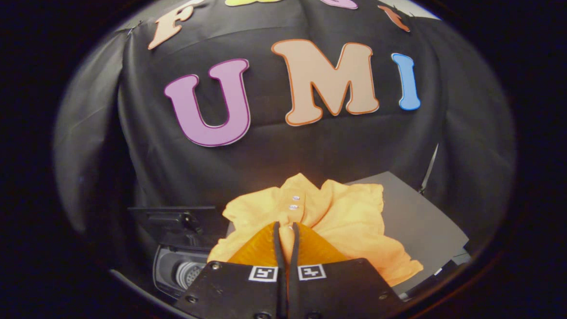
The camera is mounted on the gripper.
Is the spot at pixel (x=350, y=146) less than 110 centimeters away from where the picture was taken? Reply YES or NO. YES
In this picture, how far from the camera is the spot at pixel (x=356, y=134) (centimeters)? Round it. roughly 47 centimeters
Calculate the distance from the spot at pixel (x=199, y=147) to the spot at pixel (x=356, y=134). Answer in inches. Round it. roughly 21 inches
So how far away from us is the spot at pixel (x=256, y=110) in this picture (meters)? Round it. roughly 0.42 meters
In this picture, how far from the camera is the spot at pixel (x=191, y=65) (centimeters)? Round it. roughly 33 centimeters
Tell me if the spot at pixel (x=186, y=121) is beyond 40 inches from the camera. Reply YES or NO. NO
